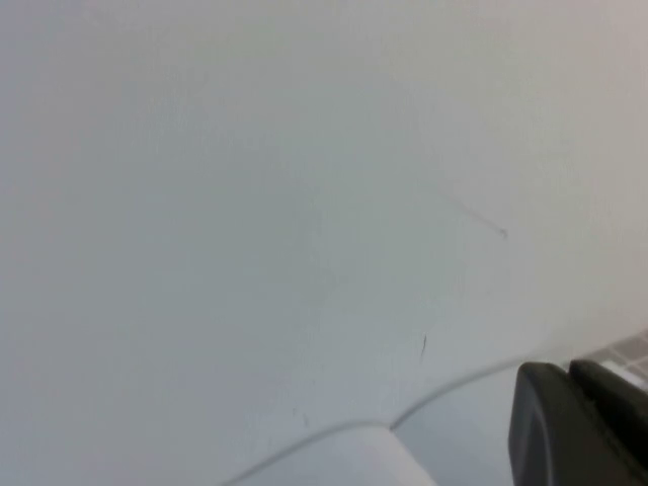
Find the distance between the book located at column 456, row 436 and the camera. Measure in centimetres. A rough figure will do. 61 centimetres.
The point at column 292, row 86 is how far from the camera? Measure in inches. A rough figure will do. 16 inches.
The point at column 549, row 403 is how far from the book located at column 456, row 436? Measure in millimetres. 550 millimetres.
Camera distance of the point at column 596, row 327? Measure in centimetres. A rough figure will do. 72 centimetres.
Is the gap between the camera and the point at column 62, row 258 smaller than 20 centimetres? No.
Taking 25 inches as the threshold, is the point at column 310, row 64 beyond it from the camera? No.
